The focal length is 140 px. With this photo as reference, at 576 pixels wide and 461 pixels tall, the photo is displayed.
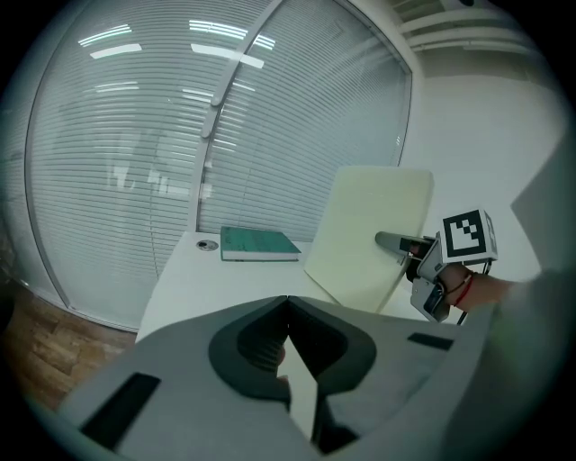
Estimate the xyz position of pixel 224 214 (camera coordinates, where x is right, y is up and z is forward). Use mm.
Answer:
(-243, 55, 484)

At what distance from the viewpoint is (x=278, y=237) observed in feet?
1.716

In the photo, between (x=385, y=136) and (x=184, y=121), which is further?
(x=385, y=136)

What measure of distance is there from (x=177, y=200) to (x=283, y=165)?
409 millimetres

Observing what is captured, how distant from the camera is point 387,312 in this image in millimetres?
298

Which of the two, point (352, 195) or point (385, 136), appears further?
point (385, 136)

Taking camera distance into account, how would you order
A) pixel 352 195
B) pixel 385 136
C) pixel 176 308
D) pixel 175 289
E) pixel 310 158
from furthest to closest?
pixel 385 136
pixel 310 158
pixel 352 195
pixel 175 289
pixel 176 308

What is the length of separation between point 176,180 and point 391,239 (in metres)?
0.609

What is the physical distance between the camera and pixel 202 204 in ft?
1.440

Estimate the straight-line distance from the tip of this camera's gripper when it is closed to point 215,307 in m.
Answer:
0.196

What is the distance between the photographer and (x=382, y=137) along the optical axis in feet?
2.010

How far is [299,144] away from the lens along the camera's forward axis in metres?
0.481

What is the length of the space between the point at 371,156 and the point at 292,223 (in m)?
0.584

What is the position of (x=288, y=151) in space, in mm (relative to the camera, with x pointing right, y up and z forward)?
(-1, 297, 478)

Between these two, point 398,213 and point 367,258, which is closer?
point 398,213

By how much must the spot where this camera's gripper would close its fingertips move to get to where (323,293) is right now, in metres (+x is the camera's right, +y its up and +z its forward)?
(0.085, -0.117, 0.226)

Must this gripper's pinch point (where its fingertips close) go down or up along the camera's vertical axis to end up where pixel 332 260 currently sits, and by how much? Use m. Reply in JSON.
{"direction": "down", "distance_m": 0.026}

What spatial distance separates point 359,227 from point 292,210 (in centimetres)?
34.8

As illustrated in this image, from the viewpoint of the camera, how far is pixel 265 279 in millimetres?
330

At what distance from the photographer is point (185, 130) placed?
31.6cm

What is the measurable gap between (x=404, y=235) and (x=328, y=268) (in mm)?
198

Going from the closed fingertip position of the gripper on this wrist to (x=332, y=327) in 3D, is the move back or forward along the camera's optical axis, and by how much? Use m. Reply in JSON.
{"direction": "back", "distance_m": 0.050}

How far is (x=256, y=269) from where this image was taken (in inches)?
14.13

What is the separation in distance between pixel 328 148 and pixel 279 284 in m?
0.573

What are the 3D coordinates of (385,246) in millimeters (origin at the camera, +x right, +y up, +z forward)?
(171, -30, 209)

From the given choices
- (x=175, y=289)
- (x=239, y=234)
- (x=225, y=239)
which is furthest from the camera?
(x=239, y=234)

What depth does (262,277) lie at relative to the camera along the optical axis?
0.333m
